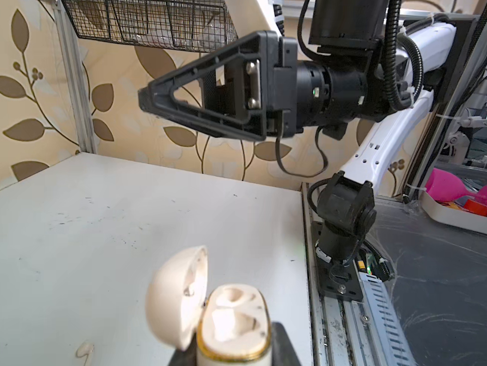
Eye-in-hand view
1. Width of the lid at (179, 282) please. Round it.
Probably around 2 cm.
2. What is the distance between the camera and the lid at (179, 282)? Round it.
Around 8 cm.
